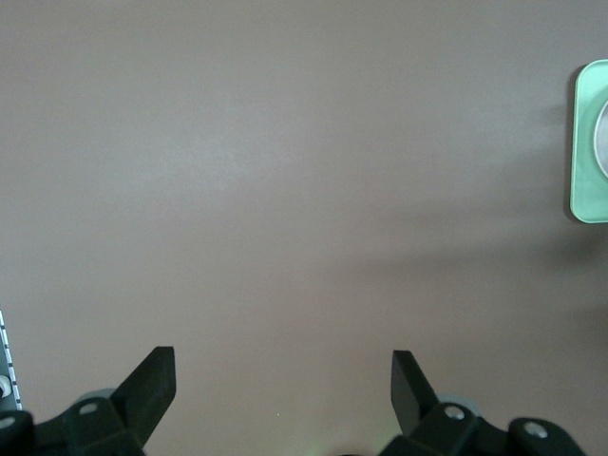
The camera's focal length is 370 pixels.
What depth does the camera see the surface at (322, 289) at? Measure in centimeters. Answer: 67.1 cm
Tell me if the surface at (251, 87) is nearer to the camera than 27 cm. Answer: No
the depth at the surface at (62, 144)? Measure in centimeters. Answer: 65.9 cm
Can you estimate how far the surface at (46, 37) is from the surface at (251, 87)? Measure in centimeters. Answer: 37.0 cm
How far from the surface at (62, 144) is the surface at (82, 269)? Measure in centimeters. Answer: 23.0 cm
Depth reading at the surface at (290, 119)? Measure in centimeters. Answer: 63.5 cm
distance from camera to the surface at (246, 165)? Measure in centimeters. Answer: 64.9 cm
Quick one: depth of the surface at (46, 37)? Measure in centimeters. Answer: 63.6 cm
